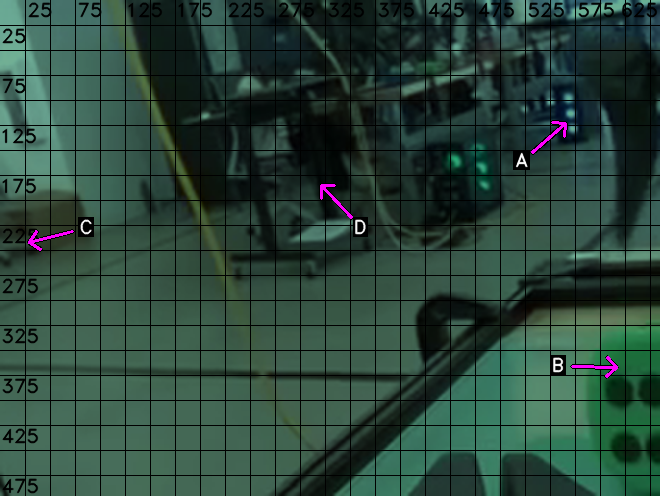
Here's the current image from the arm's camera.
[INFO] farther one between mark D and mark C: mark C
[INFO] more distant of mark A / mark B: mark A
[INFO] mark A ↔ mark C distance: 3.60 meters
